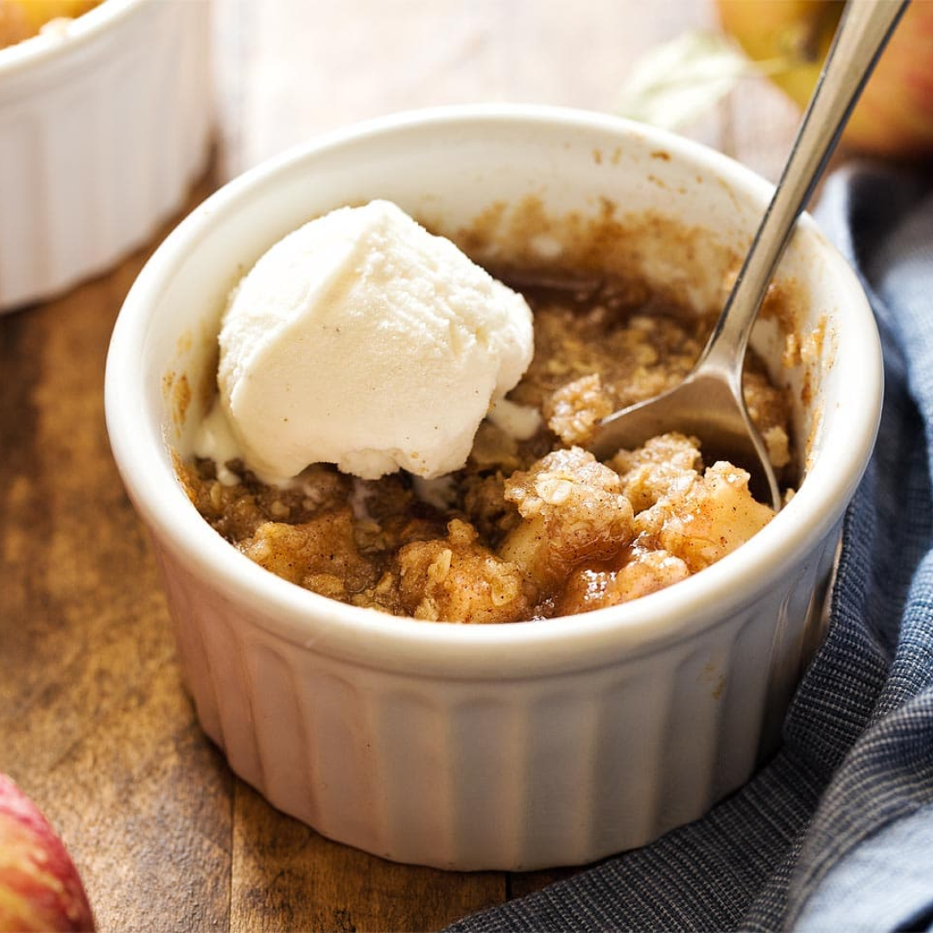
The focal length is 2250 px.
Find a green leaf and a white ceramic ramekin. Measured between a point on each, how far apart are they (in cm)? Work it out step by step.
Green leaf: pixel (686, 79), depth ≈ 37.2 cm
White ceramic ramekin: pixel (492, 688), depth ≈ 25.9 cm
Difference in the image plane ≈ 9.6 cm
Depth difference = 37.2 − 25.9 = 11.3 cm
Distance = √(difference in the image plane² + depth difference²) = √(9.6² + 11.3²) = 14.8 cm
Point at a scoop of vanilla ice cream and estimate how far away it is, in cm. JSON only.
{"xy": [365, 349], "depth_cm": 28.7}
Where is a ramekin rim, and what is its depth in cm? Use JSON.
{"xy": [447, 636], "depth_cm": 25.5}
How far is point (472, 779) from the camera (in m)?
0.273
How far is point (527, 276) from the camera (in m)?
0.333
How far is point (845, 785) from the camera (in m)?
0.267
